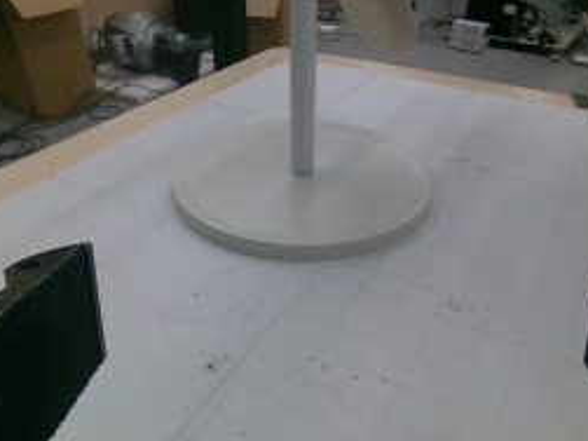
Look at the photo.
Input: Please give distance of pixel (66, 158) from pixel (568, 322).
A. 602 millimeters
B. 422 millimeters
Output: B
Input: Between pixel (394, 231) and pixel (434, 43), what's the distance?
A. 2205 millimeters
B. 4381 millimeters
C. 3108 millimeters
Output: C
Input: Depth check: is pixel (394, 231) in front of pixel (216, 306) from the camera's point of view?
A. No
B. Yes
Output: A
